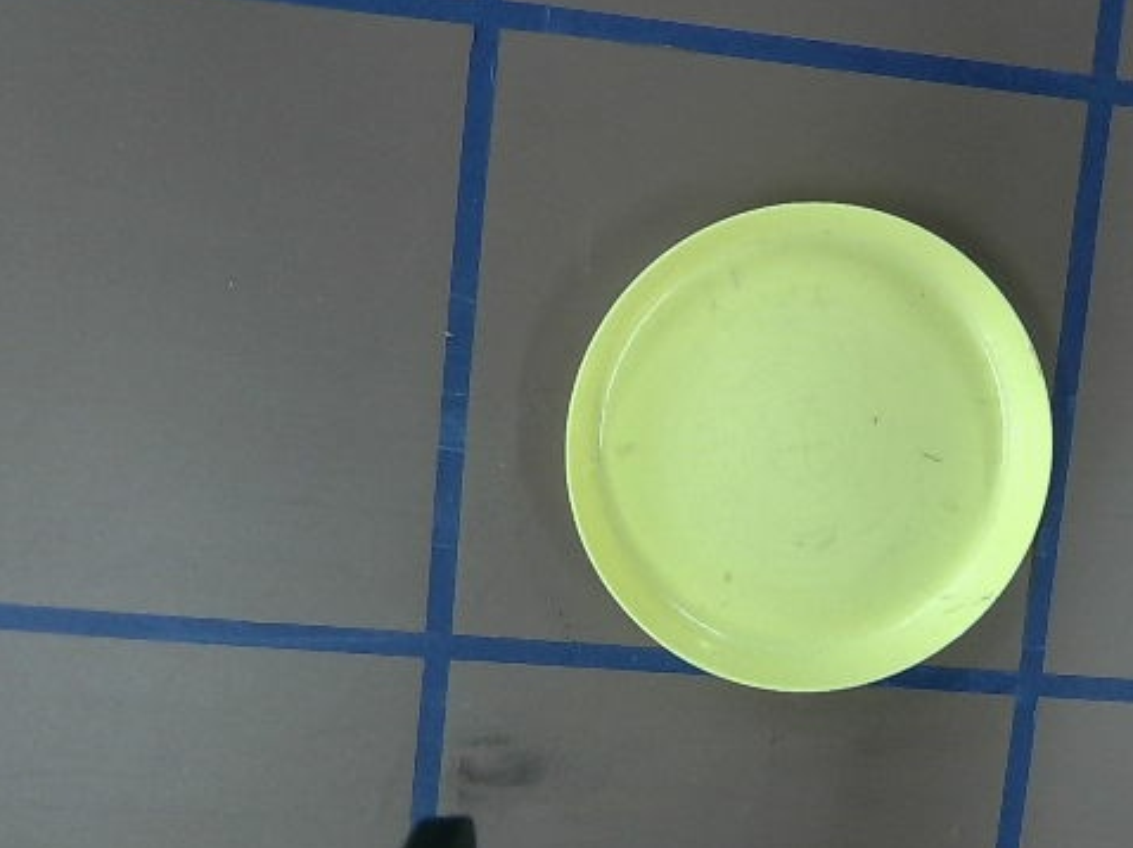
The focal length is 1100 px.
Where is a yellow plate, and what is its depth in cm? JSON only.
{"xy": [814, 432], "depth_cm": 42.6}
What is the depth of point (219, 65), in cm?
39.2
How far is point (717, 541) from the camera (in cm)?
42.7
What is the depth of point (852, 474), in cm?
42.9
